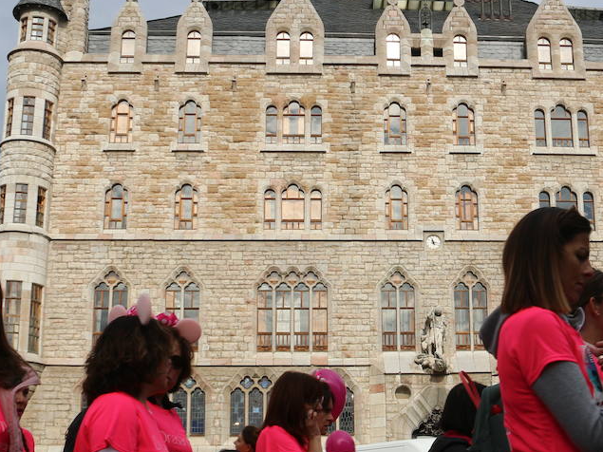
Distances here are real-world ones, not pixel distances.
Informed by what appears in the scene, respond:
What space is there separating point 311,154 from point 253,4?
7.81m

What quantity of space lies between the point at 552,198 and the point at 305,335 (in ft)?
26.3

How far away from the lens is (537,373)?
2.65 meters

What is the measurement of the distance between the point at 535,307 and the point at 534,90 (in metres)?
26.6

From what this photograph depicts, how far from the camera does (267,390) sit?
25.9 m

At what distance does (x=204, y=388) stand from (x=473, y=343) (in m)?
7.33

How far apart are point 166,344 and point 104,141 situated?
2504 centimetres

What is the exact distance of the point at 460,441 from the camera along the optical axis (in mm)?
4959

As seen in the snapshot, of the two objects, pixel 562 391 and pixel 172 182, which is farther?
pixel 172 182

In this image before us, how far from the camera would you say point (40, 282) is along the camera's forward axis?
26.7m

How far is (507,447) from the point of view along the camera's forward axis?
3.28m

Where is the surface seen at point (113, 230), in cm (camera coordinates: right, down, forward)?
(-513, 14, 2759)

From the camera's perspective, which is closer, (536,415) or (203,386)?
(536,415)

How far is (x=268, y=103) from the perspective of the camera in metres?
28.5

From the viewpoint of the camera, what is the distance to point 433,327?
83.3 ft

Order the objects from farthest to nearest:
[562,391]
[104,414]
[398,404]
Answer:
[398,404], [104,414], [562,391]

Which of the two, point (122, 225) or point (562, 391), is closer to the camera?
point (562, 391)

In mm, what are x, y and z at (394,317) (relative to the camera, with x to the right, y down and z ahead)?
(2542, 2505, 26347)

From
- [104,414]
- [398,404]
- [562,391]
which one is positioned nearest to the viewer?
[562,391]

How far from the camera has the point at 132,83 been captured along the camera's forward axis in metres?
28.9

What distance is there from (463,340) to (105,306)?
9.76m

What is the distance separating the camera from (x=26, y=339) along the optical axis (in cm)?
2581

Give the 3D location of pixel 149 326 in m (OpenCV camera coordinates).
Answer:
(-0.60, 0.40, 3.98)
